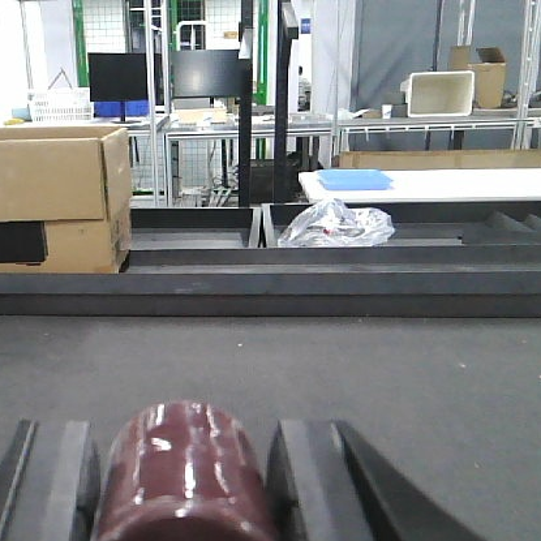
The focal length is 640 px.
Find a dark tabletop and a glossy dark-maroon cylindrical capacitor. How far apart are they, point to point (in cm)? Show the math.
Dark tabletop: pixel (456, 393), depth ~ 78.3 cm
Glossy dark-maroon cylindrical capacitor: pixel (189, 510), depth ~ 8.8 cm
Difference across the image ~ 34.3 cm
Depth difference = 78.3 - 8.8 = 69.5 cm
Distance = sqrt(difference across the image**2 + depth difference**2) = sqrt(34.3**2 + 69.5**2) = 77.5 cm
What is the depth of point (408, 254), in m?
1.17
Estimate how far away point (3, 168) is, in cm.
100.5
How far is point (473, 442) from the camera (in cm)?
68.7
